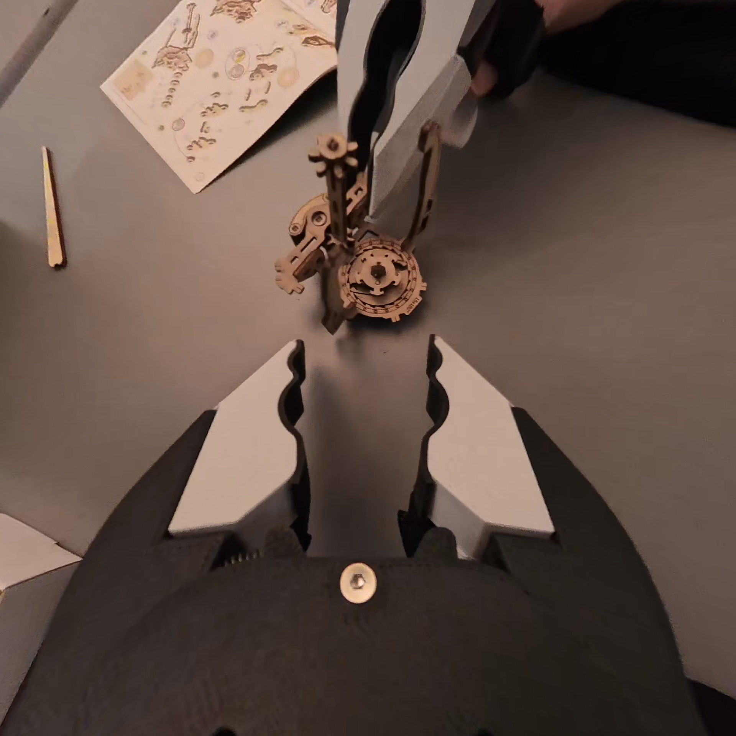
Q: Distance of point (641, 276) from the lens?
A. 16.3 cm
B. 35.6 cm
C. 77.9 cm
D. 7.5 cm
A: A. 16.3 cm
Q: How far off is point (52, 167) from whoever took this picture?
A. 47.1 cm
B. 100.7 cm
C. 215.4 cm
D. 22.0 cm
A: D. 22.0 cm
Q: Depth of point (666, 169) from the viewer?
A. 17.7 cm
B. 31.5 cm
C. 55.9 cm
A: A. 17.7 cm
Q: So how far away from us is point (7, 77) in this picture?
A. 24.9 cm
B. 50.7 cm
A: A. 24.9 cm
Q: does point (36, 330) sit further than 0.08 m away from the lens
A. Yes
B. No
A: A. Yes
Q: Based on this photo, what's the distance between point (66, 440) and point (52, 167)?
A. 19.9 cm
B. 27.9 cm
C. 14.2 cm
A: A. 19.9 cm
